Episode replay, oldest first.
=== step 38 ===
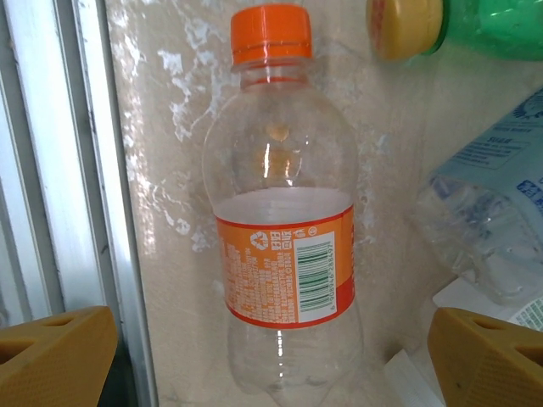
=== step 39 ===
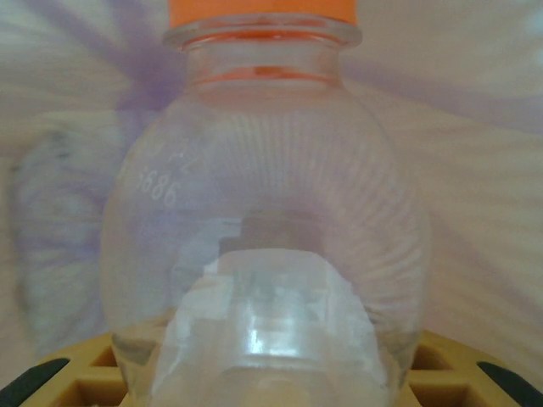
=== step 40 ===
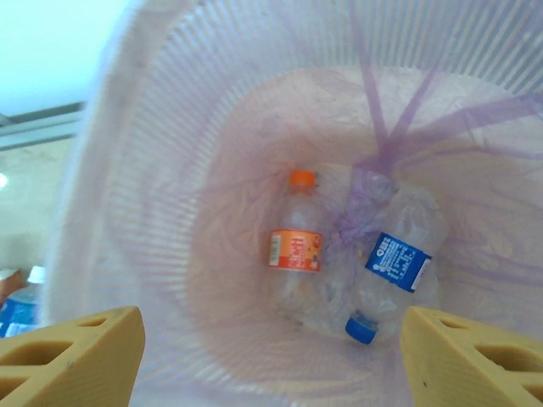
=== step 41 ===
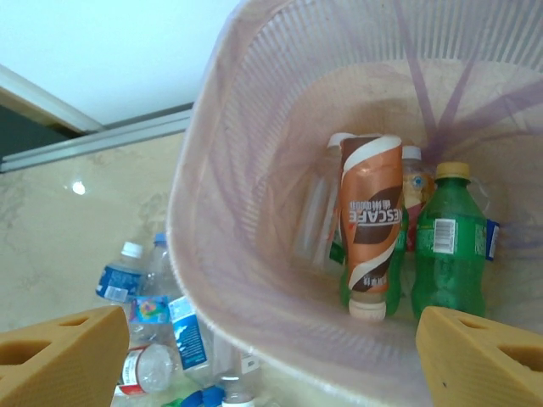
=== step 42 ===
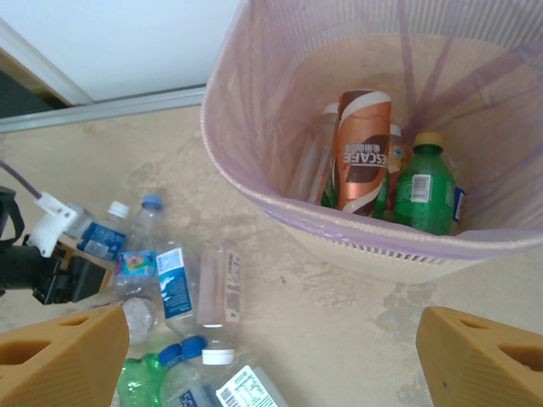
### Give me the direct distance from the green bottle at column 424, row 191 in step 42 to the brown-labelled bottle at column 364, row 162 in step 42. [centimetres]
8.5 centimeters

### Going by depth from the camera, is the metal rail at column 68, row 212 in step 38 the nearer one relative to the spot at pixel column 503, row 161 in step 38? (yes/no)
No

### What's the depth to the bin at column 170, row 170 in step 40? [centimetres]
20.7 centimeters

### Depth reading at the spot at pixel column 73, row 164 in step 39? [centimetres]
22.6 centimeters

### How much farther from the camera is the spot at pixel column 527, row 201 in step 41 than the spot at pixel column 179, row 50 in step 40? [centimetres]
11.9 centimeters

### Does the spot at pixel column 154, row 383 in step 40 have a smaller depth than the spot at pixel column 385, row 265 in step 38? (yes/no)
Yes

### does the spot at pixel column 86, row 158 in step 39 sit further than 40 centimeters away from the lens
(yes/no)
No

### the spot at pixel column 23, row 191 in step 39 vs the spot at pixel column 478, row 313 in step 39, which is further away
The spot at pixel column 478, row 313 in step 39

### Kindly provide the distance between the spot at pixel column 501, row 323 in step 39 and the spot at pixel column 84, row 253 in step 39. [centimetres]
35.3 centimeters

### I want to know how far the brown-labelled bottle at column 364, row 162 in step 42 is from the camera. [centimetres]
32.2 centimeters

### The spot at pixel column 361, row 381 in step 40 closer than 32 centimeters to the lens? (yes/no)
Yes

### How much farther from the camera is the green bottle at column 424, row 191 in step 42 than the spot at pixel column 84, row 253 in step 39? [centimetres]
12.2 centimeters

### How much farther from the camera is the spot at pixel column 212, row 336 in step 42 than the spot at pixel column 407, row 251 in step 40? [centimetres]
9.6 centimeters

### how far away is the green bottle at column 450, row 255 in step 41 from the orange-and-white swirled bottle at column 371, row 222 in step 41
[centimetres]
9.0 centimeters

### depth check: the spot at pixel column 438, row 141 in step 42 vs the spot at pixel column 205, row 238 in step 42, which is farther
The spot at pixel column 205, row 238 in step 42

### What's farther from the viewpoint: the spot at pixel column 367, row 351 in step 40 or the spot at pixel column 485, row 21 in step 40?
The spot at pixel column 367, row 351 in step 40

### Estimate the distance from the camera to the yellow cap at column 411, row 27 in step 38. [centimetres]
11.6 centimeters

